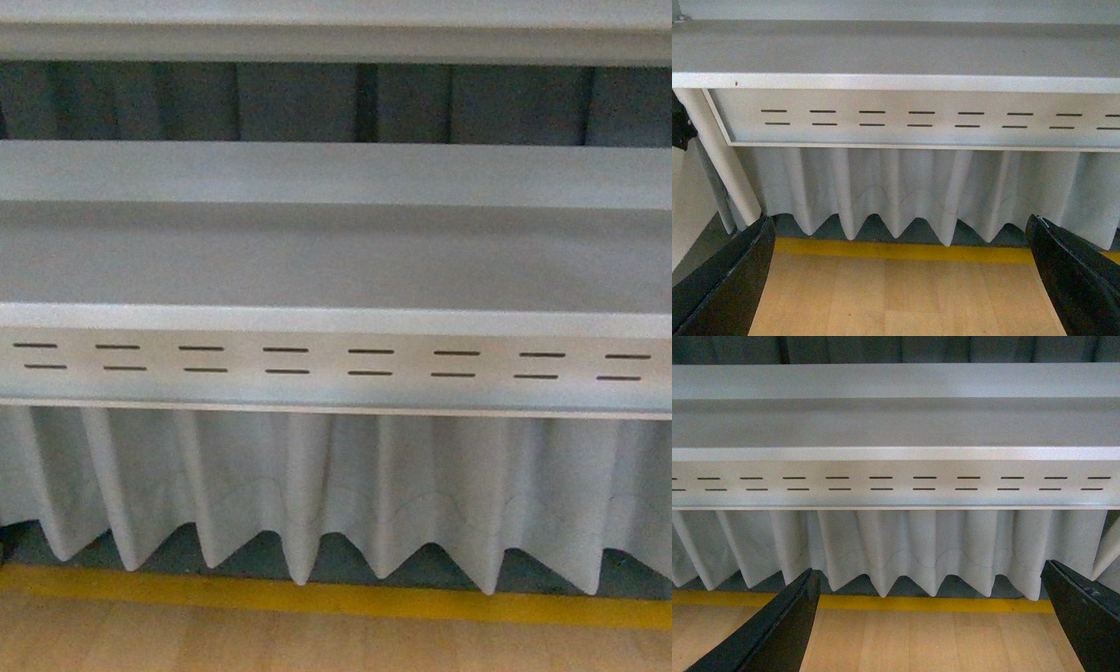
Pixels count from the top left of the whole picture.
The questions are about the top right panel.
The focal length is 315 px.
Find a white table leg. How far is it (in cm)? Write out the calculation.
Position in the image: (720, 156)
Opposite edges: (710, 158), (730, 147)
Size in the image = √((730 − 710)² + (158 − 147)²) = 23 px
Physical size ≈ 4.1 cm
Depth = focal length × physical size / size in the image = 315 × 4.1 / 23 = 56.2 cm
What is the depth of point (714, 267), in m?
0.07
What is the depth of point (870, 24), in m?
0.54
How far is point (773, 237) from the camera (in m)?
0.10
